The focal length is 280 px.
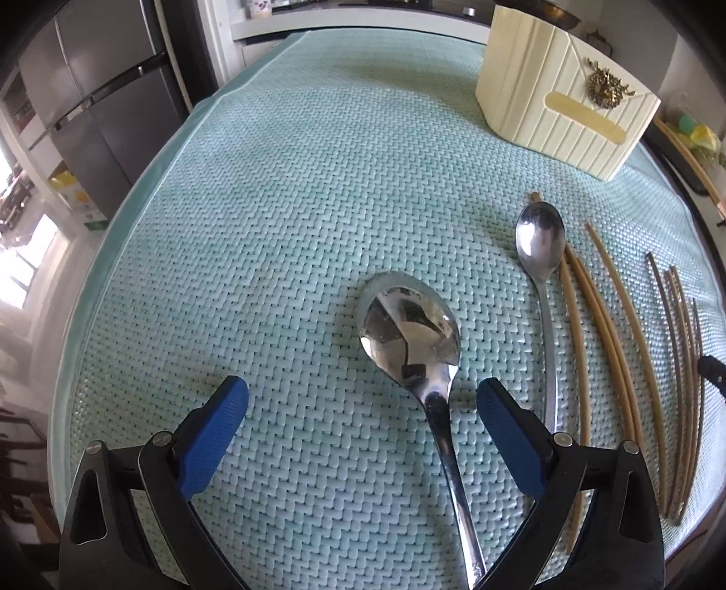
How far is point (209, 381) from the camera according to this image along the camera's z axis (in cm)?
11.4

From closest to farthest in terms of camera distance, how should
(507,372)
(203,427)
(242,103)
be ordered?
(203,427)
(507,372)
(242,103)

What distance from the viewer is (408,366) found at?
0.111 metres

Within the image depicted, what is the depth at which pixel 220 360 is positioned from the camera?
0.118 meters

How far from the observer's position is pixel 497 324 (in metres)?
0.127

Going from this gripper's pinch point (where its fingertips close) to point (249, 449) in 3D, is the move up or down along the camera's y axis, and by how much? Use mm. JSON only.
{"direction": "down", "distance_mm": 29}

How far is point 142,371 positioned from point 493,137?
0.314m

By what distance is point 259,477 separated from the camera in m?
0.096

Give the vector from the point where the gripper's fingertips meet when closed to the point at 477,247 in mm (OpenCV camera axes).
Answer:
(66, -65, 16)

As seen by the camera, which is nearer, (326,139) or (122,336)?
(122,336)

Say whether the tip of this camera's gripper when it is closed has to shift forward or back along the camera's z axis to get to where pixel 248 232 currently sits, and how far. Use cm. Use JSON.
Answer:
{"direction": "forward", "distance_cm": 2.0}

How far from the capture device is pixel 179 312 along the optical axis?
0.421 feet

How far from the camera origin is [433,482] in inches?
3.79

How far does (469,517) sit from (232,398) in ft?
0.365

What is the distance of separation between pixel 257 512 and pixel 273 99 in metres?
0.325

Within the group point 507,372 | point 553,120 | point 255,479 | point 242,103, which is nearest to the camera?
point 255,479

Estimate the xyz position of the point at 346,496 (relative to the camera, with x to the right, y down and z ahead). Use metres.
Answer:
(-0.006, 0.080, 0.094)

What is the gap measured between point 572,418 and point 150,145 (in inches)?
43.92

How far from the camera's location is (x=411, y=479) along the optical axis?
0.319 feet

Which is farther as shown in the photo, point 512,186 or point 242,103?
point 242,103

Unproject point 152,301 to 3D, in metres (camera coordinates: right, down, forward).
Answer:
(-0.121, 0.001, 0.131)

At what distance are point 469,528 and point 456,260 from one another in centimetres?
13.3

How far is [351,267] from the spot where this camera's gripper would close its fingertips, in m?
0.052

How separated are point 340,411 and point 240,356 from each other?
0.170 ft

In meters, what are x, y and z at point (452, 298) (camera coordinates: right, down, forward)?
(0.045, -0.001, 0.134)

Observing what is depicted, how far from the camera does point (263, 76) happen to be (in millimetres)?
266

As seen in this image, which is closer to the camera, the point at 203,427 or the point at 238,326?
the point at 203,427
